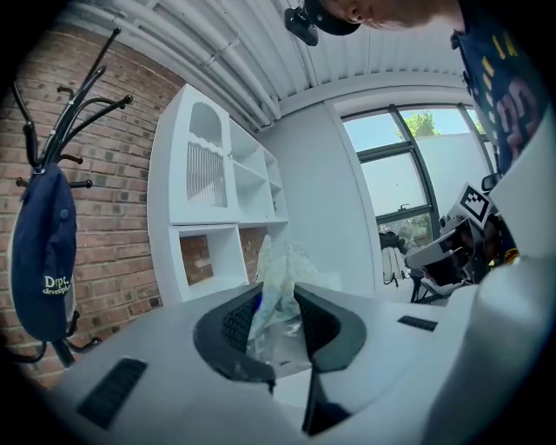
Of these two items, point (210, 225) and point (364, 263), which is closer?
point (210, 225)

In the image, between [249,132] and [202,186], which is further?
[249,132]

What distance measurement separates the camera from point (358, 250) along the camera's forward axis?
4.057 ft

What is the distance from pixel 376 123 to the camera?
1.337 metres

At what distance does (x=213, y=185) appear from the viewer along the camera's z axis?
1.578 ft

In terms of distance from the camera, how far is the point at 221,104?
3.520 ft

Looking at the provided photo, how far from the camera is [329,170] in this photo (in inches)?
53.42

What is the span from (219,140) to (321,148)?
1252 millimetres

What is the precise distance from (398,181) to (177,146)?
211.3 centimetres

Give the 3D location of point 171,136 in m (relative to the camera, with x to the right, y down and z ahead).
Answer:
(-0.366, -0.288, 0.332)

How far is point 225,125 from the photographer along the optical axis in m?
0.588

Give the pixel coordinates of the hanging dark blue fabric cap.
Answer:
[43, 260]

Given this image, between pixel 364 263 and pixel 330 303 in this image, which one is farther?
pixel 364 263

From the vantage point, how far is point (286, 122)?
1569 millimetres

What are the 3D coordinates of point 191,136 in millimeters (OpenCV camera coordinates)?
(-328, -318, 396)

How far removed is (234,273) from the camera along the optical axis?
0.576 meters

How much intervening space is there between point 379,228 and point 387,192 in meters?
0.464

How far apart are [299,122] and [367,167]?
1.070 metres
